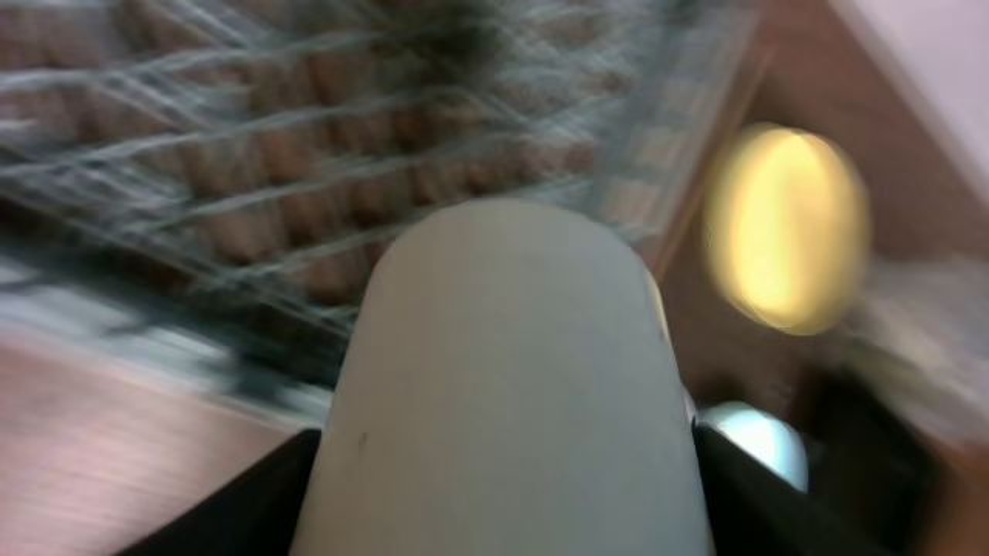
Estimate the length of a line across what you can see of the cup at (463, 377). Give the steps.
Actual size ~ 5.8 cm
Opposite edges: (340, 377), (679, 377)
Size in pixels = 679 - 340 = 339 px
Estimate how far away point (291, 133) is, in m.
0.286
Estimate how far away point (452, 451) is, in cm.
6.5
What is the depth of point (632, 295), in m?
0.090
